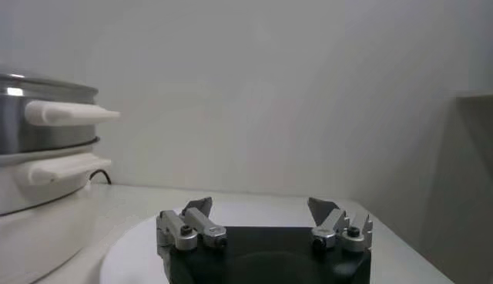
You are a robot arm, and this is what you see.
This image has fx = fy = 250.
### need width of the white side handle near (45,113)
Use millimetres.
23 mm

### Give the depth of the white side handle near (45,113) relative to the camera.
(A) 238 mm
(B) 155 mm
A

